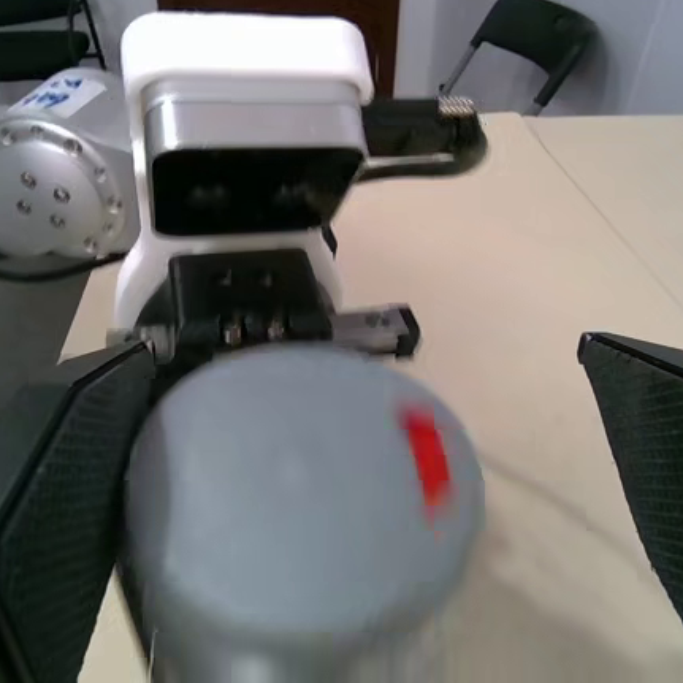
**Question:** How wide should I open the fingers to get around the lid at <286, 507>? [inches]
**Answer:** 1.9 in

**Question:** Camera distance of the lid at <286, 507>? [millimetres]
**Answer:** 75 mm

